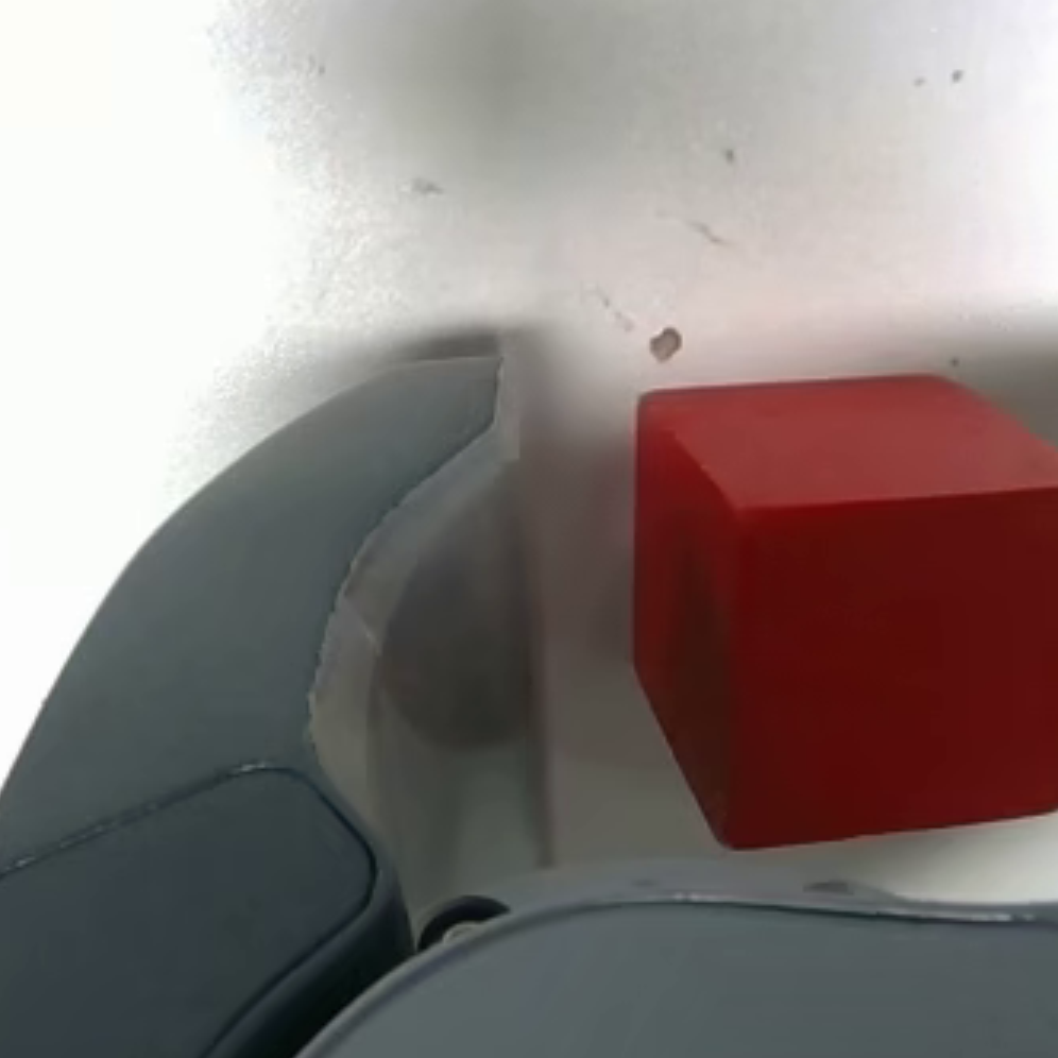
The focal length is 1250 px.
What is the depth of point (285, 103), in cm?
14.0
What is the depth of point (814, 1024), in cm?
5.5
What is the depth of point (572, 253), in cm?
15.0
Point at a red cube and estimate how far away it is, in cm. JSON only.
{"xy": [871, 610], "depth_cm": 12.8}
